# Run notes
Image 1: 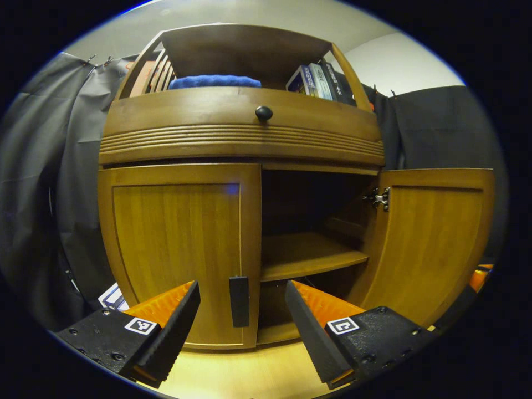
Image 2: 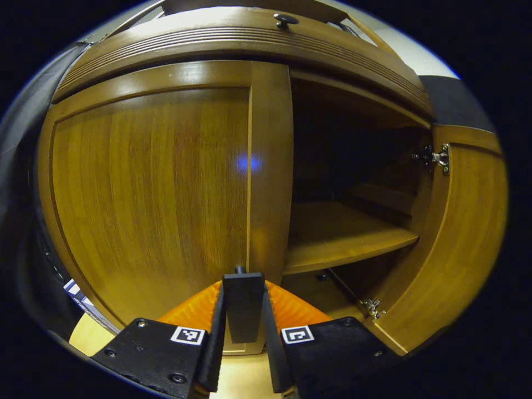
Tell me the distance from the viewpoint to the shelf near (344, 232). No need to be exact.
0.26 metres.
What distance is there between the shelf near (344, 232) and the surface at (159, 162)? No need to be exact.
0.27 metres.
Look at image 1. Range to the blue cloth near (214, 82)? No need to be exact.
0.24 metres.
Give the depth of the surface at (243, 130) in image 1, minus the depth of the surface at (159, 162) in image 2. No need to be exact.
0.13 metres.
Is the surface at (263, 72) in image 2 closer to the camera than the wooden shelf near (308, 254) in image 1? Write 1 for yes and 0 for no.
1
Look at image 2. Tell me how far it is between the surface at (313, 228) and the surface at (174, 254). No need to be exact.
0.22 metres.
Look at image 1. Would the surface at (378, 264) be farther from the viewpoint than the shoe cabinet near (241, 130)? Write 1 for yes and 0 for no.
1
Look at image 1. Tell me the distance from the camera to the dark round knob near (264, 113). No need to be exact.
0.23 metres.
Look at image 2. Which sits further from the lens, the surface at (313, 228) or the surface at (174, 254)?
The surface at (313, 228).
